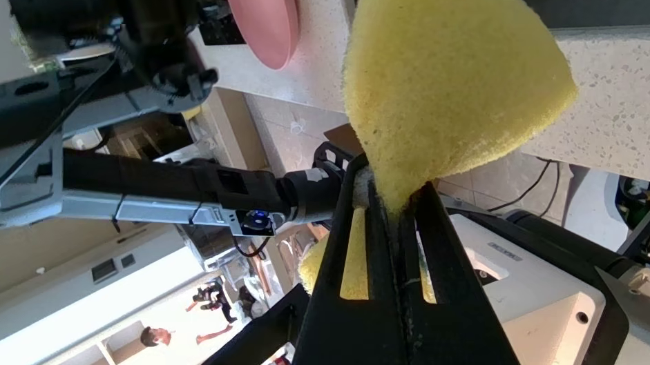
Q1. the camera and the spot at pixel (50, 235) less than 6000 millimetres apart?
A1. yes

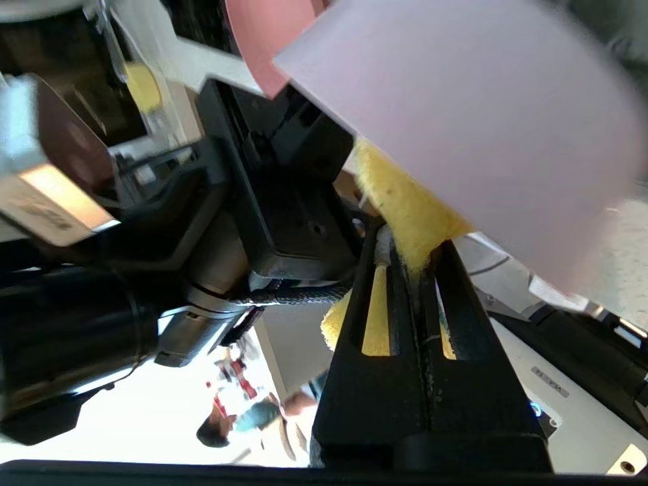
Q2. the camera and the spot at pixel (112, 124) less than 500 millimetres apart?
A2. no

